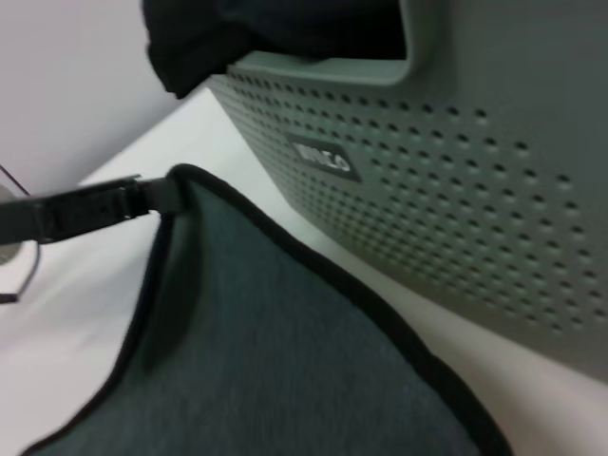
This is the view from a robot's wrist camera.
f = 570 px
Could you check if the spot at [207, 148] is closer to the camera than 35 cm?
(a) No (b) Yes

a

